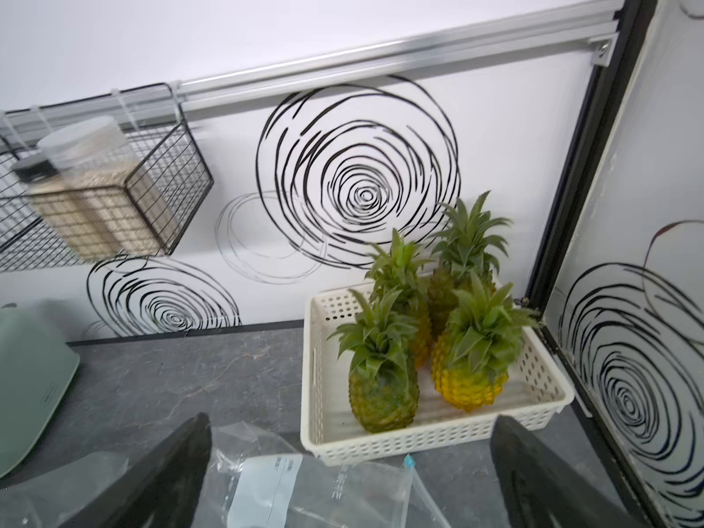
Where along the depth axis is pixel 626,342, counting from the camera, in cm? 39.4 centimeters
What's the as-the-crow-flies distance from pixel 117,425 to pixel 69,82, in cm? 49.8 centimeters
Pixel 634,274 and pixel 319,55: distance, in cm? 46.2 centimeters
Identify whichever of pixel 69,82 and pixel 117,425 lies farther from the camera. Pixel 117,425
Let me check the distance from pixel 420,91 to pixel 52,338. Measure in cm. 76.9 centimeters
Guess how far pixel 420,91 is from the lens. Measure in cm. 38.8 centimeters
distance camera pixel 52,338
Measure in cm. 56.3 centimeters
